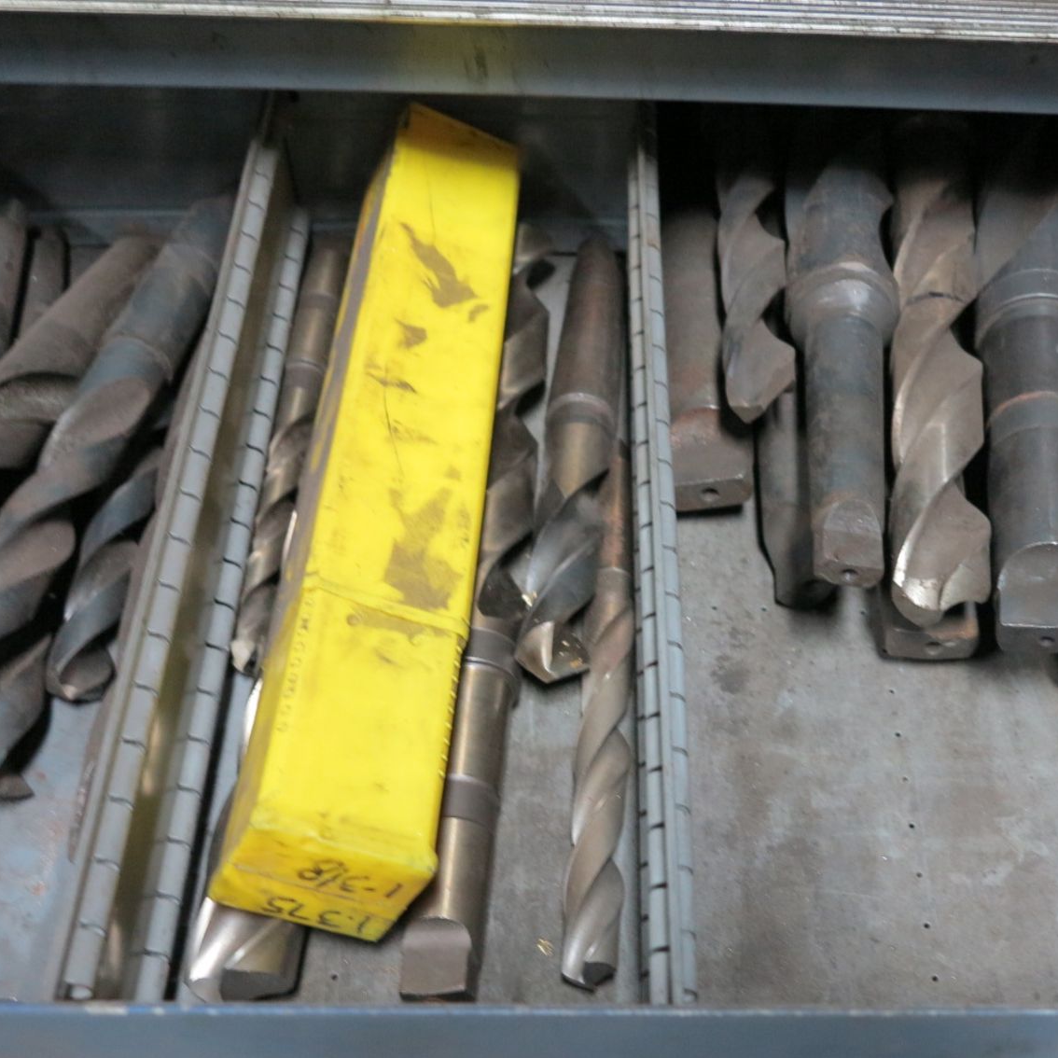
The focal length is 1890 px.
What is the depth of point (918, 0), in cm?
62.1
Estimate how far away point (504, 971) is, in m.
0.622
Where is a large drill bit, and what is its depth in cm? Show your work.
Location: (481, 672)
Edges: (438, 995), (541, 237)
Span in the image = sqrt((541 - 438)^2 + (995 - 237)^2) = 765 px
Real span: about 26.1 cm
Distance from the camera = focal length * real span / span in the image = 1890 * 26.1 / 765 = 64.5 cm
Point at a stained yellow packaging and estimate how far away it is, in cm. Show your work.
Location: (382, 549)
Edges: (317, 921), (460, 126)
Span in the image = sqrt((460 - 317)^2 + (921 - 126)^2) = 808 px
Real span: about 26.9 cm
Distance from the camera = focal length * real span / span in the image = 1890 * 26.9 / 808 = 62.9 cm
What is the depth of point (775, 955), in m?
0.630
